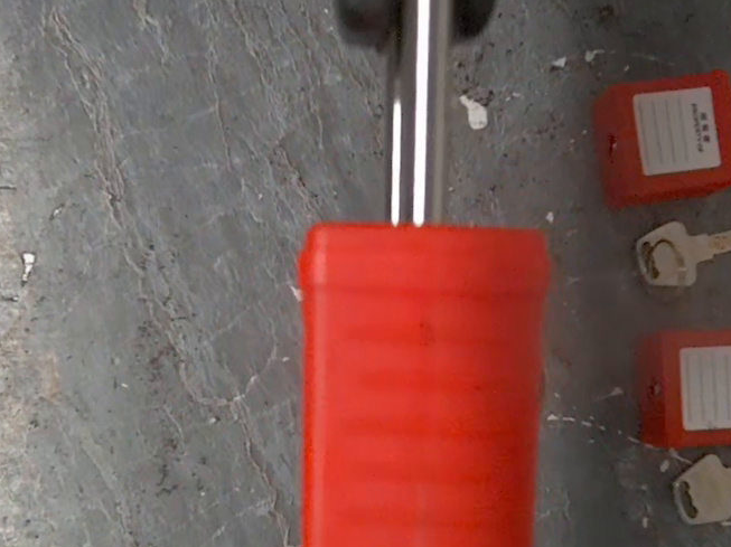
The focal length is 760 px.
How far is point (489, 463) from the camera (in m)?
0.06
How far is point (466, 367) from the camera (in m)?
0.06
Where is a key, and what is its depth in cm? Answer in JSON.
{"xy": [710, 484], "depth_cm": 28.7}
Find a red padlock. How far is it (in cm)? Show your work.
Position in the image: (665, 125)
Edges: (700, 74), (716, 190)
Size in pixels = sqrt((716 - 700)**2 + (190 - 74)**2) = 117 px
Actual size ~ 4.0 cm
Distance = focal length * actual size / size in pixels = 760 * 4.0 / 117 = 26.0 cm
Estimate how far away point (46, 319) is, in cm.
25.5
